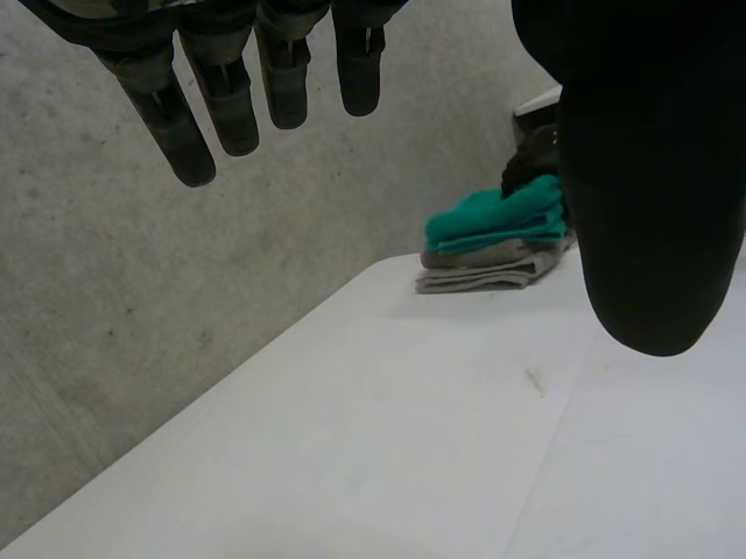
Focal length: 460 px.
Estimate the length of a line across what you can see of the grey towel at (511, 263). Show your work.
Physical size ≈ 20.3 cm
Edges: (427, 269), (558, 261)
Apparent size = sqrt((558 - 427)^2 + (269 - 261)^2) = 131 px
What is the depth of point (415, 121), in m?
1.199
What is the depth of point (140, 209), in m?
0.665
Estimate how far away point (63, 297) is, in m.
0.584
